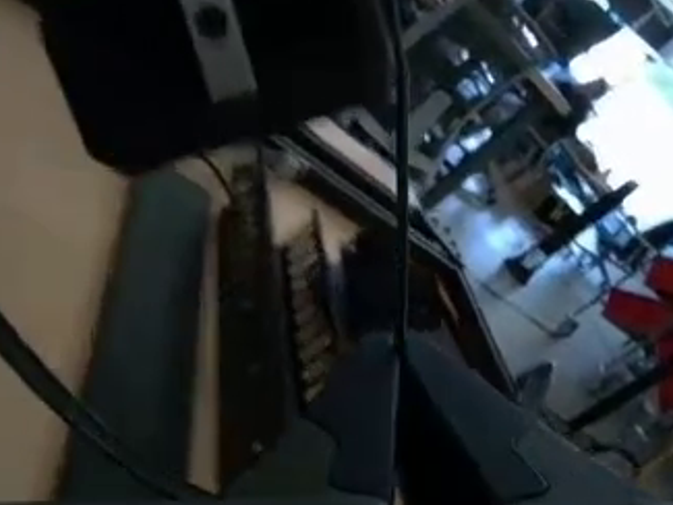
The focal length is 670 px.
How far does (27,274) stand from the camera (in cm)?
28.5

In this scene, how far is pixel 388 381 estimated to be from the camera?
0.08 m

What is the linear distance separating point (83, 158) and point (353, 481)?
342 mm

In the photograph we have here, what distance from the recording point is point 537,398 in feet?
1.94

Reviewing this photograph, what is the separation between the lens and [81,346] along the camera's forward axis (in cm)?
28.3

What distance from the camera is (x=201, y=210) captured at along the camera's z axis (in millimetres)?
414

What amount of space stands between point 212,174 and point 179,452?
216 millimetres

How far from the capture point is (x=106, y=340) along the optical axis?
0.29 m

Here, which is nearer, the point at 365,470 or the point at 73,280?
the point at 365,470

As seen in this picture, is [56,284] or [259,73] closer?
[259,73]

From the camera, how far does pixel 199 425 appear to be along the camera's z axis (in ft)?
0.99

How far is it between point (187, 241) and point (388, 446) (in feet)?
1.08

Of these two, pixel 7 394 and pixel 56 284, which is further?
pixel 56 284

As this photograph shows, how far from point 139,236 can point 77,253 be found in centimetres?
4.2

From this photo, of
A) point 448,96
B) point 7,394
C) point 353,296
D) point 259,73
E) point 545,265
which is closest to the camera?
point 259,73

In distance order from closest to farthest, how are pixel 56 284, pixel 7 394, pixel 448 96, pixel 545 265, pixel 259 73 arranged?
pixel 259 73, pixel 7 394, pixel 56 284, pixel 448 96, pixel 545 265

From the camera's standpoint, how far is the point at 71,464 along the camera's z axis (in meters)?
0.24

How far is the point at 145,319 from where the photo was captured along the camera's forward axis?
0.32 metres

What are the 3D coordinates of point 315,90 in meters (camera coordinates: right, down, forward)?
(-0.004, -0.033, 0.134)

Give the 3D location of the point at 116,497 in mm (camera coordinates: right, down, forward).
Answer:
(-81, 91, 244)

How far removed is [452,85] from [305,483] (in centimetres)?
247.1

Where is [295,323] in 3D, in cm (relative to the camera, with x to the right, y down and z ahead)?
(-2.4, 4.2, 39.1)

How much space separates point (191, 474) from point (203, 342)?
7.7 cm
